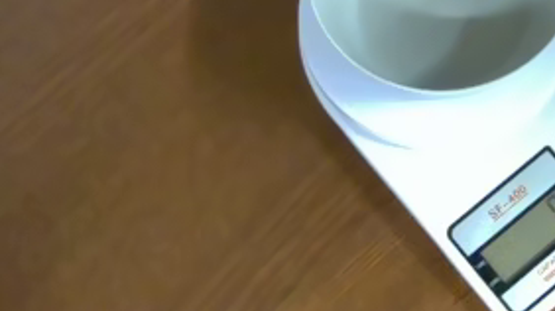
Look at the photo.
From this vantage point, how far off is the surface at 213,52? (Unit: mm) Roughly 385 millimeters
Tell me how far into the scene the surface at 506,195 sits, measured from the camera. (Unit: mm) Roughly 302 millimeters
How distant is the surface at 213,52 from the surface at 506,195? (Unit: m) Roughly 0.188 meters
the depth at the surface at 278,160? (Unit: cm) Roughly 36.0 centimeters
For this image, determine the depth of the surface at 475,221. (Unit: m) Roughly 0.303 meters
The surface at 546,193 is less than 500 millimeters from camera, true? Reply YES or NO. YES
